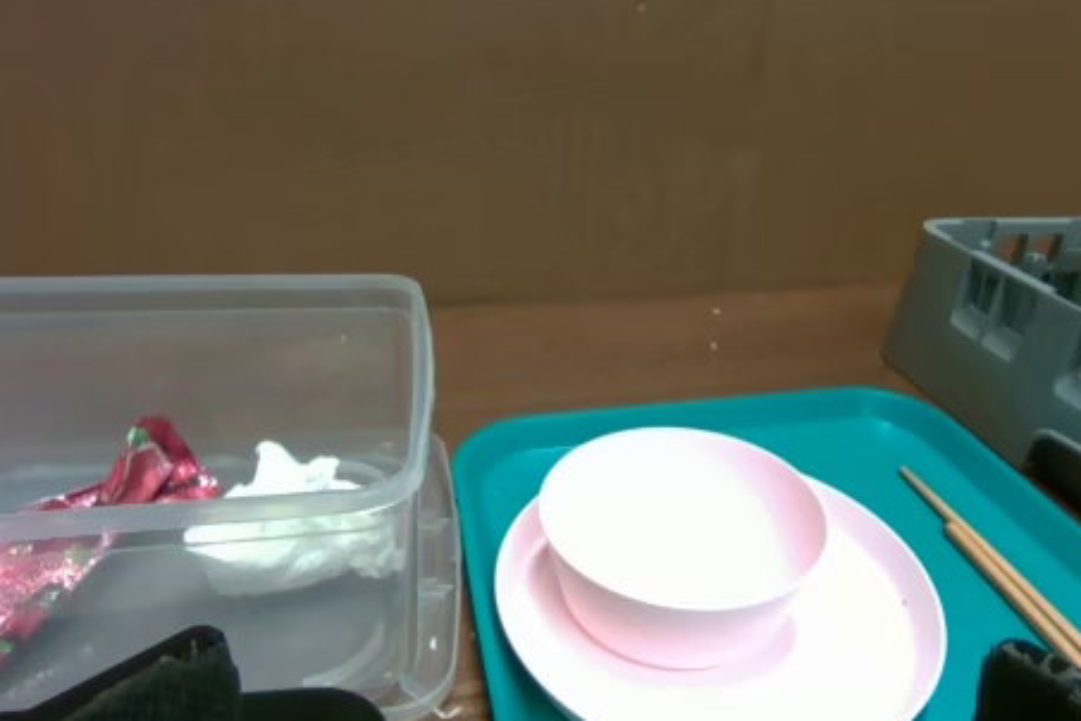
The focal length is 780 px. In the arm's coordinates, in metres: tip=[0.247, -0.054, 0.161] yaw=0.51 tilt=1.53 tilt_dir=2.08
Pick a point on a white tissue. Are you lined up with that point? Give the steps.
White tissue: at (282, 562)
Spot straight below the gripper: below the picture
Error right in the picture ≈ -0.093 m
Error up in the picture ≈ 0.116 m
Picture right, in the arm's axes = (cos(yaw), sin(yaw)) = (cos(0.51), sin(0.51)) = (0.873, 0.488)
Picture up, in the arm's axes = (-sin(yaw), cos(yaw)) = (-0.488, 0.873)
Move = error right · picture right + error up · picture up = -0.093 · (0.873, 0.488) + 0.116 · (-0.488, 0.873) = (-0.138, 0.056) m
New position = tip + move = (0.247, -0.054) + (-0.138, 0.056) = (0.109, 0.002) m
Length of the move = √((-0.138)² + 0.056²) = 0.149 m
Lined up (within 0.02 m)? 0.149 ≥ 0.02, so no
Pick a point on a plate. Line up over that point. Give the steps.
Plate: at (769, 717)
Spot straight below the gripper: below the picture
Error right in the picture ≈ 0.072 m
Error up in the picture ≈ 0.127 m
Picture right, in the arm's axes = (cos(yaw), sin(yaw)) = (cos(0.51), sin(0.51)) = (0.873, 0.488)
Picture up, in the arm's axes = (-sin(yaw), cos(yaw)) = (-0.488, 0.873)
Move = error right · picture right + error up · picture up = 0.072 · (0.873, 0.488) + 0.127 · (-0.488, 0.873) = (0.001, 0.146) m
New position = tip + move = (0.247, -0.054) + (0.001, 0.146) = (0.248, 0.092) m
Length of the move = √(0.001² + 0.146²) = 0.146 m
Lined up to begin with (within 0.02 m)? 0.146 ≥ 0.02, so no
